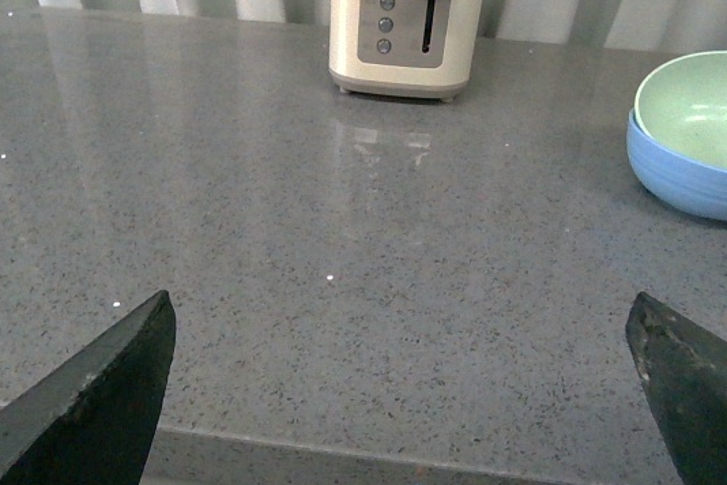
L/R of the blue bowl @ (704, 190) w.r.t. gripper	Right
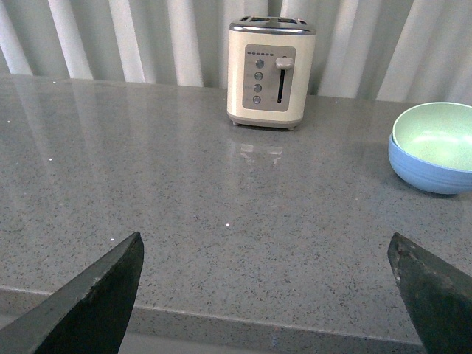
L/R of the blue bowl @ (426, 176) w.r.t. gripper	Right
